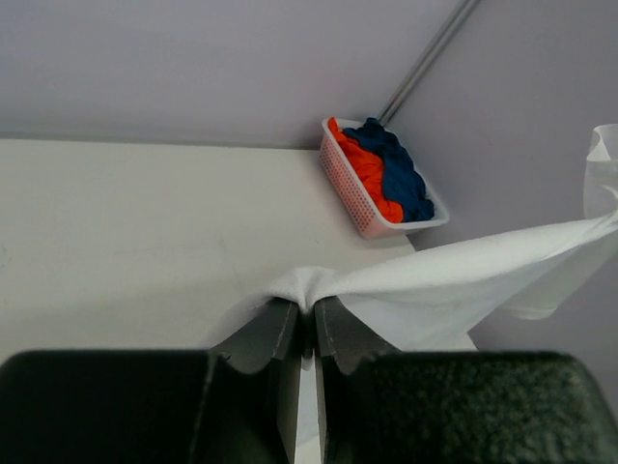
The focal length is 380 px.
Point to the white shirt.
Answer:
[454, 286]

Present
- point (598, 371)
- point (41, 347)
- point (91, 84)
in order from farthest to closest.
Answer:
point (598, 371), point (91, 84), point (41, 347)

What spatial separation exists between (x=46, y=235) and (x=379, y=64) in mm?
786

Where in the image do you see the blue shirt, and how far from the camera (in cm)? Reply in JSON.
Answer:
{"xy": [396, 169], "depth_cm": 96.0}

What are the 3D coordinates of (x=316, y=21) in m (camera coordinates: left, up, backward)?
(-0.010, 0.428, -0.745)

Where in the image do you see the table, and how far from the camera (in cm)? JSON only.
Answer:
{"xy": [126, 222], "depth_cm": 64.6}

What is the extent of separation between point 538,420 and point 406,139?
1.112 m

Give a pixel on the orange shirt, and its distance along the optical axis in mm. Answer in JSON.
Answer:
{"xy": [367, 173], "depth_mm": 932}

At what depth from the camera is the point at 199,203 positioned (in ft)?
2.440

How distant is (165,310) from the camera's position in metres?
0.591

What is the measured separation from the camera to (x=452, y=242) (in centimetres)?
98.2

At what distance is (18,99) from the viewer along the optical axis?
2.063 ft

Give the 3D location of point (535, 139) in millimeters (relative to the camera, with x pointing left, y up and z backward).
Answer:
(-481, 211, -804)

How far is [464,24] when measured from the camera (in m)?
0.888

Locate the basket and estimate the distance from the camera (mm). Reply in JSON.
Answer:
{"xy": [348, 188], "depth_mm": 912}

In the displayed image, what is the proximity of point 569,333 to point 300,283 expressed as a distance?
0.869 meters

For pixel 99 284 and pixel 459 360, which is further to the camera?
pixel 99 284

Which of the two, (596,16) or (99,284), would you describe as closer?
(99,284)

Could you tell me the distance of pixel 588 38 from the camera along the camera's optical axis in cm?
70.7

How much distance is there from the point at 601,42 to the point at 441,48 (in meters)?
0.342

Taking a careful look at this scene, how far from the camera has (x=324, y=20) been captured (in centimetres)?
75.2

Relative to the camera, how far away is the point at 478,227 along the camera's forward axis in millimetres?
924
